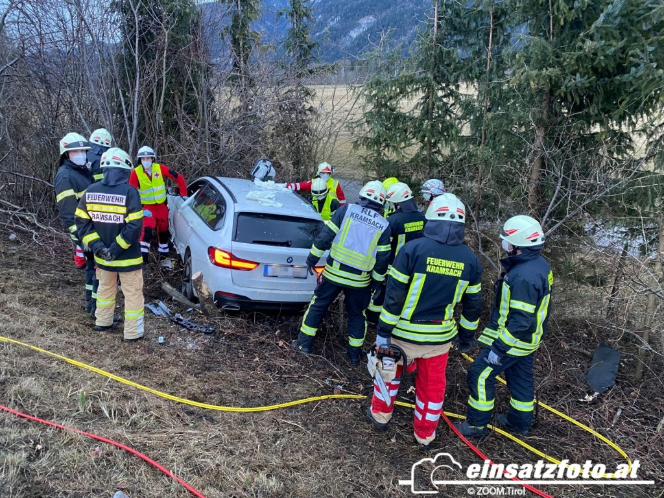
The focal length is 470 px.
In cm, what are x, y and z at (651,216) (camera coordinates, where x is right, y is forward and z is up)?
(367, 536, 38)

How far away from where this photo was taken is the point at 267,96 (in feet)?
32.9

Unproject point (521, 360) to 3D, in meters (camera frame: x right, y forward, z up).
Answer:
(1.68, 4.14, -0.99)

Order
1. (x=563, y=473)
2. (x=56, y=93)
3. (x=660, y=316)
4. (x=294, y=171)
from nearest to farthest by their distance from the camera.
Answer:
1. (x=563, y=473)
2. (x=660, y=316)
3. (x=56, y=93)
4. (x=294, y=171)

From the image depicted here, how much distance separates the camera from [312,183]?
24.1 ft

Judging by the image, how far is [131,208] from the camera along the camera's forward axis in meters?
4.62

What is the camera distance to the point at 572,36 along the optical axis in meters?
5.66

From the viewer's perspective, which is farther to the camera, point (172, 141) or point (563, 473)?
point (172, 141)

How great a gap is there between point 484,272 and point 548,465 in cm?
317

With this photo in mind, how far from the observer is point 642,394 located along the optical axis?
499 cm

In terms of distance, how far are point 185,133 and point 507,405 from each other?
26.3 feet

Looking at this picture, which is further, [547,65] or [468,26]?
[468,26]

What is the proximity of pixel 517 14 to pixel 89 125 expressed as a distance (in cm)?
761

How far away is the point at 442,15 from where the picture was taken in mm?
7410

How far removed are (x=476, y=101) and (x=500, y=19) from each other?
121 centimetres

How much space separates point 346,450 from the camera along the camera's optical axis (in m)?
3.67

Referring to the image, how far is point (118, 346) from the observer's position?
475 centimetres

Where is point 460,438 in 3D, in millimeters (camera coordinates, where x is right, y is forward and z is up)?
(1113, 4059, -1643)

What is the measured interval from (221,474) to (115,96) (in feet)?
26.8

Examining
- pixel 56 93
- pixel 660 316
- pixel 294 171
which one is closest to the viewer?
pixel 660 316

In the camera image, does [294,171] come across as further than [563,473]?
Yes

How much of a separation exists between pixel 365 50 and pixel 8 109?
21.9ft

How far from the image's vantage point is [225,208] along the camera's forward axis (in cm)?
559
